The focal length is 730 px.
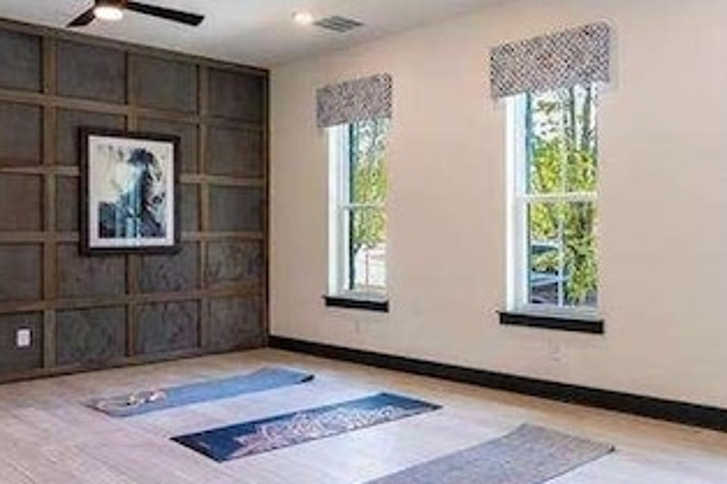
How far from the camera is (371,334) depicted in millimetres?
6499

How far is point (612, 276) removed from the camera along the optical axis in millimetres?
4716

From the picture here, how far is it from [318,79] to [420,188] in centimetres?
172

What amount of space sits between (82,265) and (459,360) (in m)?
3.29

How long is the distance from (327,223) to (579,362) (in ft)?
9.67

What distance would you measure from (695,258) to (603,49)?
1.50 meters

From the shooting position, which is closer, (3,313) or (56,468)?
(56,468)

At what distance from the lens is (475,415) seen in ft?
15.4

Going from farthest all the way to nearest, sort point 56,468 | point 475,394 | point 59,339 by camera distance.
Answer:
point 59,339, point 475,394, point 56,468

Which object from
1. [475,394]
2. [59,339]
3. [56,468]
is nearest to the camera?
[56,468]

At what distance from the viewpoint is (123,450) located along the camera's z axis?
4118mm

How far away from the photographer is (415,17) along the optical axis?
227 inches

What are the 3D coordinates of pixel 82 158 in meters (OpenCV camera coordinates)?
(-2.33, -0.70, 6.32)

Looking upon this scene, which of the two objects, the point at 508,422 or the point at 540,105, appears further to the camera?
the point at 540,105

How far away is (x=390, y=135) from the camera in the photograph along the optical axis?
6278mm

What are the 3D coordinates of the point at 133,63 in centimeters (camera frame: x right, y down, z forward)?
(-202, -158, 666)

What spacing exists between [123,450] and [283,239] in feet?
11.8

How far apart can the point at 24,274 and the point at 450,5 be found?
13.0 feet

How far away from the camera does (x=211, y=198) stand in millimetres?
7214

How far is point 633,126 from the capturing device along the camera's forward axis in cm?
460

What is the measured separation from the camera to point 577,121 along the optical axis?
5053mm

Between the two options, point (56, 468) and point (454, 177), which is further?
point (454, 177)

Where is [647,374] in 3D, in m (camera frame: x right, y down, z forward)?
(1.83, 0.85, 4.52)
